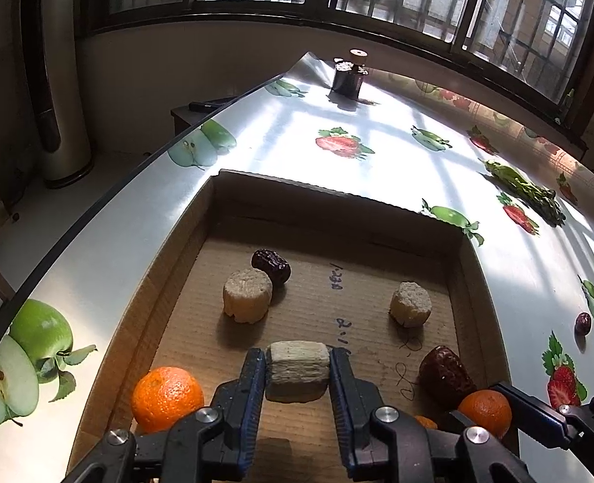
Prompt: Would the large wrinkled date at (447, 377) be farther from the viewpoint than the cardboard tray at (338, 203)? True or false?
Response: False

